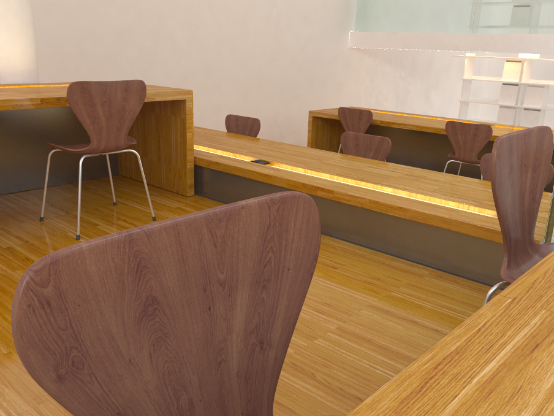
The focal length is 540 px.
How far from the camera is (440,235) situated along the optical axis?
2.20 meters

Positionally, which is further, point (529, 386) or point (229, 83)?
point (229, 83)

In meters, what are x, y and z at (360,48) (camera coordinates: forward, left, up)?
(8.37, -1.28, 2.45)

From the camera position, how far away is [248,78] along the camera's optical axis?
22.2ft

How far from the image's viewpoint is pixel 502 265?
124cm

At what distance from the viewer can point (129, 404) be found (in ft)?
1.71

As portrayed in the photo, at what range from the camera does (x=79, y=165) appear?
7.90 feet

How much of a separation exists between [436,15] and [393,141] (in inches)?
99.9

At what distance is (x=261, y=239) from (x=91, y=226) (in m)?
2.16

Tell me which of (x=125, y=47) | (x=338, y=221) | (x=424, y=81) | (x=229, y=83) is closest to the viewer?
(x=338, y=221)

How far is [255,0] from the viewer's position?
659cm

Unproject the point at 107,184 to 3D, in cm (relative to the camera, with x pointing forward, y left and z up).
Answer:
(339, 105, 15)

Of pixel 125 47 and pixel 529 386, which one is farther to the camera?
pixel 125 47

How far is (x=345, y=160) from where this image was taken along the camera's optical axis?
3175 millimetres

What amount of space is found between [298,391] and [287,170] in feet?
5.24

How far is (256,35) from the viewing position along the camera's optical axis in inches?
264

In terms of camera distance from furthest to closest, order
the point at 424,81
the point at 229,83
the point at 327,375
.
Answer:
the point at 424,81 > the point at 229,83 > the point at 327,375

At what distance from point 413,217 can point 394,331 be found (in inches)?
25.8

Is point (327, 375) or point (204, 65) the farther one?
point (204, 65)

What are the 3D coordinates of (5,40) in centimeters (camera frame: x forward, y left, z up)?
(298, 149, 92)

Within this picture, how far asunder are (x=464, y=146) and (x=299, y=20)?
3.69m

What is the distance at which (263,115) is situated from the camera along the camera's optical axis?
7106 millimetres

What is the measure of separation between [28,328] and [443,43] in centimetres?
748
